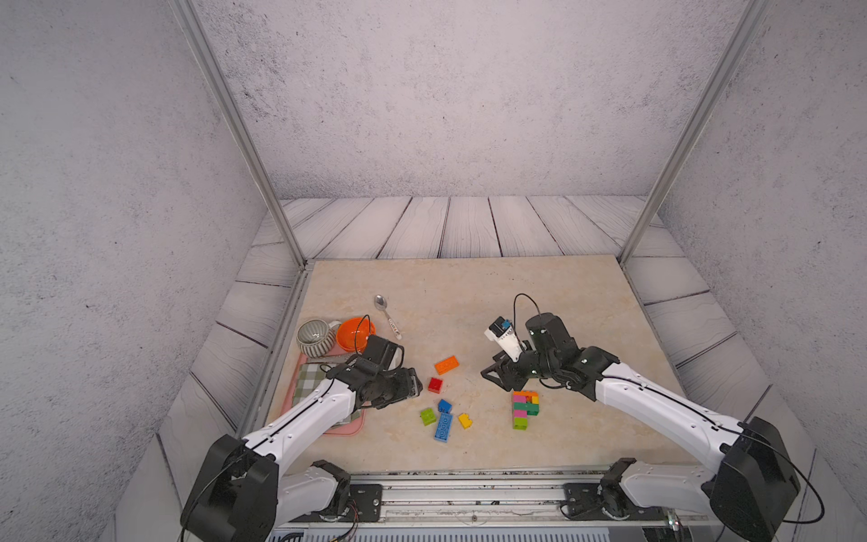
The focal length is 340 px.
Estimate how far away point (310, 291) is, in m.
1.161
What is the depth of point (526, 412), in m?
0.855
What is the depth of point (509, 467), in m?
0.810
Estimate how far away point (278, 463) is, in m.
0.433
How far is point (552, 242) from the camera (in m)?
1.225
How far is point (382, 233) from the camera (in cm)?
119.3
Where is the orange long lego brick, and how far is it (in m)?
(451, 363), 0.968 m
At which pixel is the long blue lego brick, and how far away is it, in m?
(445, 422), 0.847 m
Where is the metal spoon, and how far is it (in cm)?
(380, 301), 109.5 cm
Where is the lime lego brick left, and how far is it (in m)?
(428, 416), 0.859 m
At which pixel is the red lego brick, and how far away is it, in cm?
(435, 385), 91.3 cm
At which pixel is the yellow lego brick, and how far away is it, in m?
(466, 422), 0.856 m
